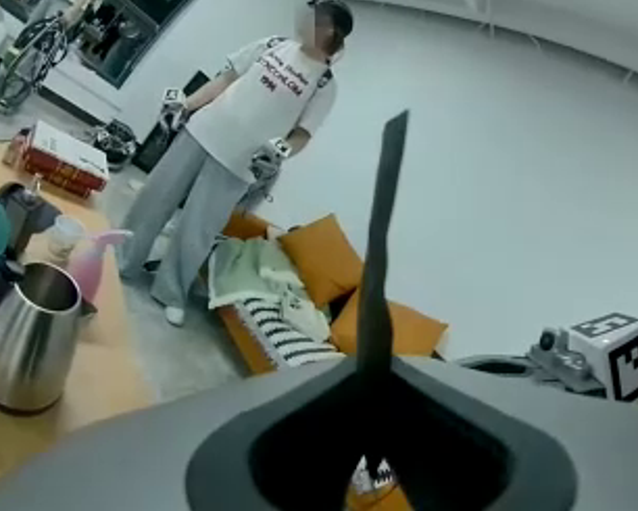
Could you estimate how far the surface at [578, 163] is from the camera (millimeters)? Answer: 1332 millimeters
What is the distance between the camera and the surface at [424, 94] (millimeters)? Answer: 1940 millimeters
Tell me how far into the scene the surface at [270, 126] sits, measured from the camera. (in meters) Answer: 1.268 meters
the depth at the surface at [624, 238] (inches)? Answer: 45.5 inches
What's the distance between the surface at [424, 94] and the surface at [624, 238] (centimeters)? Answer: 157.9 centimeters
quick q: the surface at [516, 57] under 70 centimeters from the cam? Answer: no
